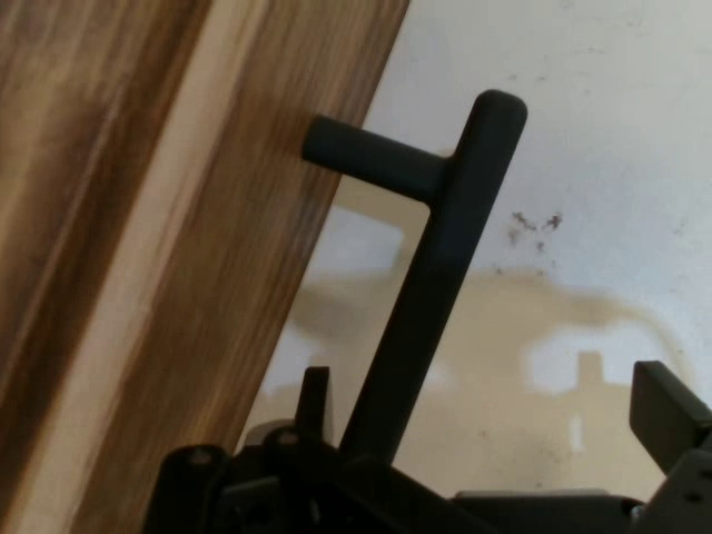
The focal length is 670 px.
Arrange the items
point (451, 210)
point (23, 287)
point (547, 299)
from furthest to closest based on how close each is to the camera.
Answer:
point (547, 299) > point (451, 210) > point (23, 287)

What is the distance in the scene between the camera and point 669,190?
231 mm

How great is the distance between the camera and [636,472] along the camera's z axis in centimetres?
22.6

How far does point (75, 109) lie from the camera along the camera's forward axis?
0.123 metres

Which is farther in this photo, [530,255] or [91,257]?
[530,255]

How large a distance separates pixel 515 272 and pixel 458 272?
0.249 feet

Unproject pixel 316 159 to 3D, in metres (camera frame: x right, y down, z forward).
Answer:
(-0.011, -0.029, 0.183)

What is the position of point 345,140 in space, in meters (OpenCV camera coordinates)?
(-0.003, -0.033, 0.178)

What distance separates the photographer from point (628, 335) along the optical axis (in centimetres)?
23.0

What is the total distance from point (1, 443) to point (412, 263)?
0.099 metres

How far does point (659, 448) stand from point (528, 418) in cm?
7.6

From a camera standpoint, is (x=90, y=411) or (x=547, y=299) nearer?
(x=90, y=411)

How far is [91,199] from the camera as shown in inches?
4.97

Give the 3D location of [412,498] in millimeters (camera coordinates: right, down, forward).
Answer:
(8, 35, 101)

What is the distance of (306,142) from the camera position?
18.1 cm

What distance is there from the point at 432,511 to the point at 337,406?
15.1 centimetres

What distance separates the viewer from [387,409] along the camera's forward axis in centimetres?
17.0

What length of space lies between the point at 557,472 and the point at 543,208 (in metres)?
0.091

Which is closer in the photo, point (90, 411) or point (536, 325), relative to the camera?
point (90, 411)

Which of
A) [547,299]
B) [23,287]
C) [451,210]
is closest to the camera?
[23,287]

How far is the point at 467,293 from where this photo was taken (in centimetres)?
24.1

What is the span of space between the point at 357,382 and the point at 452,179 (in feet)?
0.339

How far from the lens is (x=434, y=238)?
169mm
